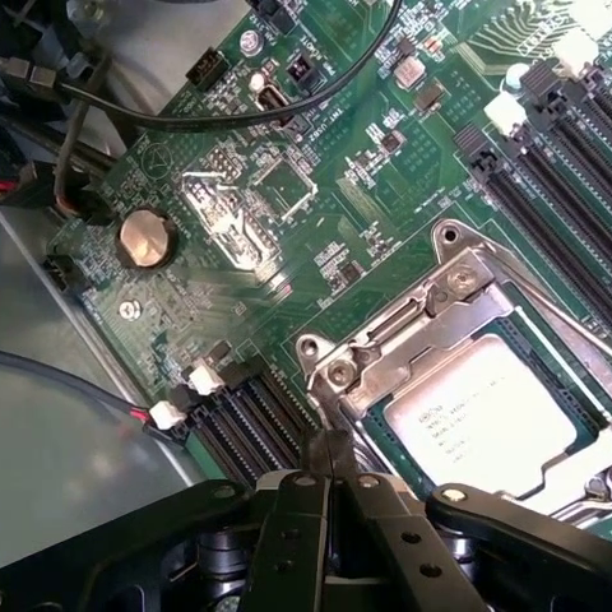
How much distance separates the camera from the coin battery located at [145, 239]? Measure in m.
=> 0.176 meters
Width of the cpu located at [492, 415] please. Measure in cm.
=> 4.2 centimeters
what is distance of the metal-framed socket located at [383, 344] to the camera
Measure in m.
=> 0.153 meters
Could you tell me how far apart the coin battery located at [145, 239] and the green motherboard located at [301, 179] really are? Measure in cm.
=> 5.9 centimeters
